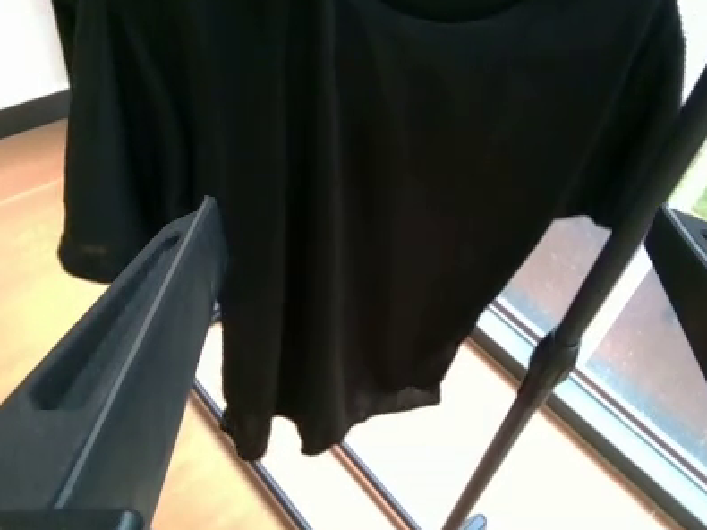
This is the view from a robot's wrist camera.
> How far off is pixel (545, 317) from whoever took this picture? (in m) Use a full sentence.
Pixel (545, 317) sits 1.345 m from the camera.
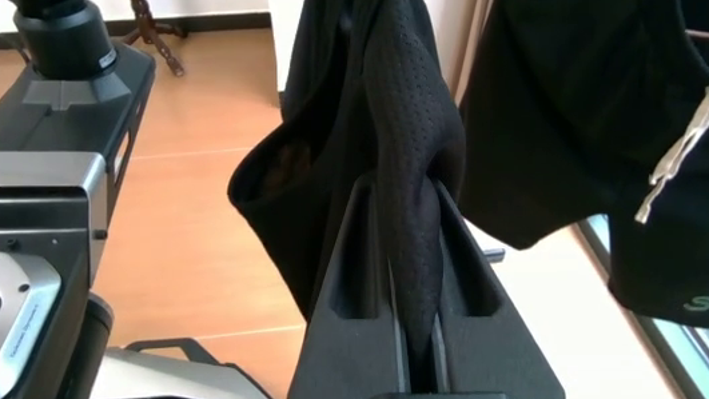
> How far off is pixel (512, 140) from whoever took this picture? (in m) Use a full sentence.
Pixel (512, 140) sits 0.511 m from the camera.
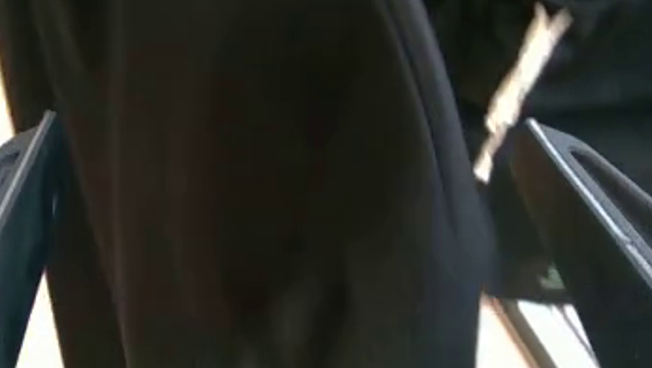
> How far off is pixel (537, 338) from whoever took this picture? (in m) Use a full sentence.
Pixel (537, 338) sits 1.309 m from the camera.
